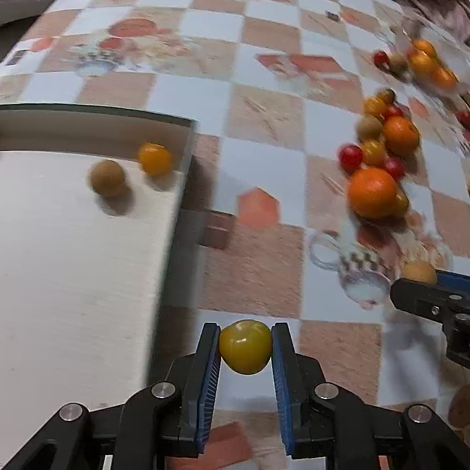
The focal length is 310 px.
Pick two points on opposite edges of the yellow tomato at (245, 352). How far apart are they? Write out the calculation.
Physical span: about 2.1 cm
Endpoints: (245, 319), (245, 374)
Span in the image = 374 - 319 = 55 px
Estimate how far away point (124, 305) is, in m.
0.17
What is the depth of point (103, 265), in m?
0.17
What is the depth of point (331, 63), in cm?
27.0
